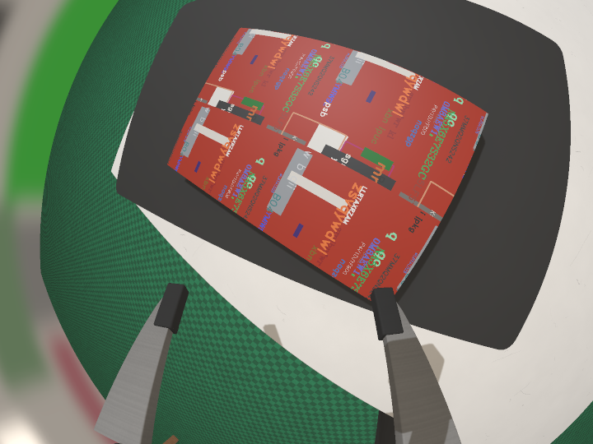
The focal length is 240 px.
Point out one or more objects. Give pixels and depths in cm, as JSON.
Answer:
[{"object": "book", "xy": [329, 152], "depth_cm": 14.4}]

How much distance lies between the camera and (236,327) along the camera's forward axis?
1140 millimetres

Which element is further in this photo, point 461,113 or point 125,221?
point 125,221

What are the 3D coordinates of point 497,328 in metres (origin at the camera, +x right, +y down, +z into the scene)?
(0.154, 0.082, 0.126)

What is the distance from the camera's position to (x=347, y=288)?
16.6cm

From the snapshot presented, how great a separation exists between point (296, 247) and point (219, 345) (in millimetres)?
1317

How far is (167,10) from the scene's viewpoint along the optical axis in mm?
1321

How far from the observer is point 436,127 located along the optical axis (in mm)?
120

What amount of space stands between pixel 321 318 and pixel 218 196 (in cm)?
12.1

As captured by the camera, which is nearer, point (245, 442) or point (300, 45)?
point (300, 45)

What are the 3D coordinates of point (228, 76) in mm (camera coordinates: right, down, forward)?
(-56, -119, 167)

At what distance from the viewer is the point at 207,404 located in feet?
4.229

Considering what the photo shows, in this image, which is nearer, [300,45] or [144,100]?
[300,45]

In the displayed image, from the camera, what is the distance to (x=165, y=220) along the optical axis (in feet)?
0.740

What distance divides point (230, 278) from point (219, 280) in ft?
0.042

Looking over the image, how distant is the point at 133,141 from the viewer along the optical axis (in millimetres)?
246

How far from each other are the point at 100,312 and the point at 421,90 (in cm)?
280.6

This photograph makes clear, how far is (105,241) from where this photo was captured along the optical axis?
158.6 centimetres
